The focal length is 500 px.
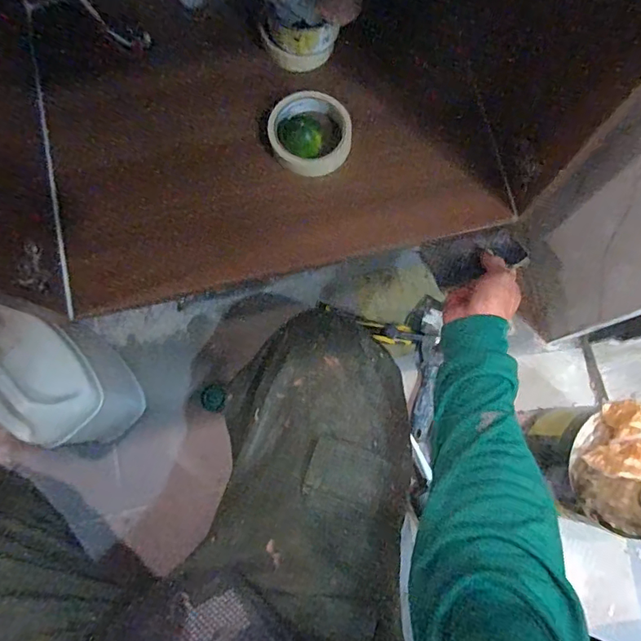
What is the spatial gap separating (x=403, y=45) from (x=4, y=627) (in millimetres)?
704

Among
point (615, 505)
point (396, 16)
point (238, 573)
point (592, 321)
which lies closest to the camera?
point (238, 573)

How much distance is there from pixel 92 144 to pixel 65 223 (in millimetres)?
91

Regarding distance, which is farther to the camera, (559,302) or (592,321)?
(559,302)

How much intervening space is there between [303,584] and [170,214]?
1.344 feet

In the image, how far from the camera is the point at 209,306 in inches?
30.79

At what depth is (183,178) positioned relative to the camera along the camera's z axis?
58.6 centimetres

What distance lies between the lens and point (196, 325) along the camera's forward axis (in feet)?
2.575

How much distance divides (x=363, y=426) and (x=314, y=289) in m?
0.309

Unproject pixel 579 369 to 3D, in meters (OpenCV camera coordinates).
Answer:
(0.409, 0.078, 0.762)

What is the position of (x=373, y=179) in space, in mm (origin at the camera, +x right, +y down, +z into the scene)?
(67, -175, 615)

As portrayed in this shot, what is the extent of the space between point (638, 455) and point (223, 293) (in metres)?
0.582

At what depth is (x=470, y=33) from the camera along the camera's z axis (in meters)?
0.536

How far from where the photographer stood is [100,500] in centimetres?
74.3

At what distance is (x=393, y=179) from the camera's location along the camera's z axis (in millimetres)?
612

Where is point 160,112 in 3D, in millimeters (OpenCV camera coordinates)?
(-180, -237, 587)

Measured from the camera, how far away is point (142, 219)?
0.583 meters

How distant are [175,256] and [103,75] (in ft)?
0.699

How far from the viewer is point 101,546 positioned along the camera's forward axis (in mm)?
707

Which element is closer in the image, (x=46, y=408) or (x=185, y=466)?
(x=46, y=408)

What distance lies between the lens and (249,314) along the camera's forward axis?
2.560 ft

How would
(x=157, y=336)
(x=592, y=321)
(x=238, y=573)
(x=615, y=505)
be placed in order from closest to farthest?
(x=238, y=573), (x=615, y=505), (x=592, y=321), (x=157, y=336)
